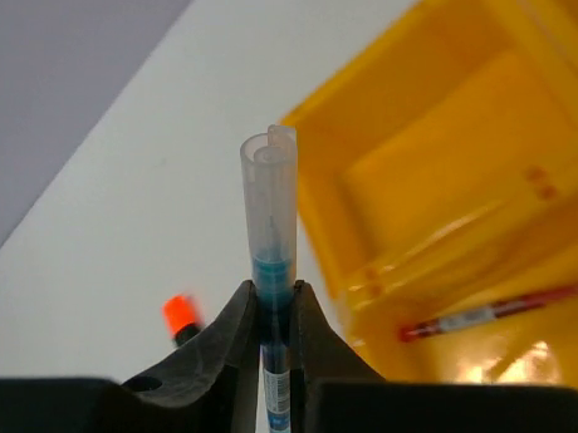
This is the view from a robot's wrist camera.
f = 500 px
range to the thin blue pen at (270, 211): 11.2 centimetres
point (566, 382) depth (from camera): 24.4 centimetres
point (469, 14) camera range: 25.9 centimetres
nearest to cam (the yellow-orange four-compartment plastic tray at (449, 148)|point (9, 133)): The yellow-orange four-compartment plastic tray at (449, 148)
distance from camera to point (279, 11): 44.7 centimetres
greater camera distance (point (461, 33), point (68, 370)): Point (68, 370)
